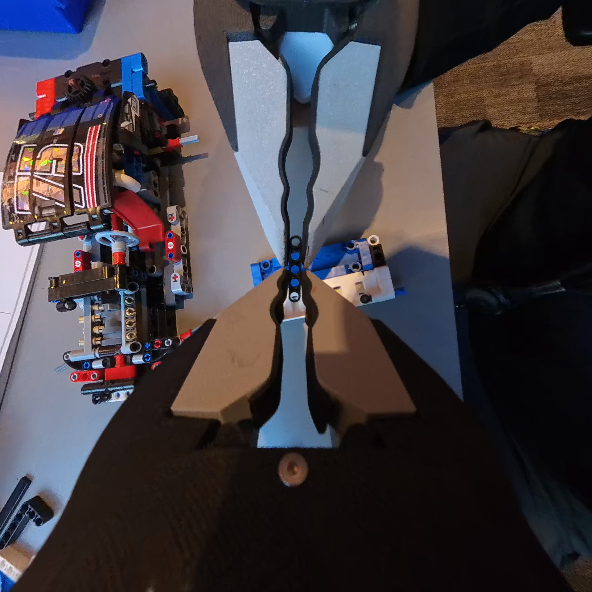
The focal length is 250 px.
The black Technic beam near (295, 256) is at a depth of 14.5 centimeters.
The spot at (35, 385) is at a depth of 21.1 centimeters.
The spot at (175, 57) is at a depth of 23.5 centimeters.
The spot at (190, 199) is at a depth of 21.4 centimeters.
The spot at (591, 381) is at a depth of 15.6 centimeters.
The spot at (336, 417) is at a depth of 7.0 centimeters.
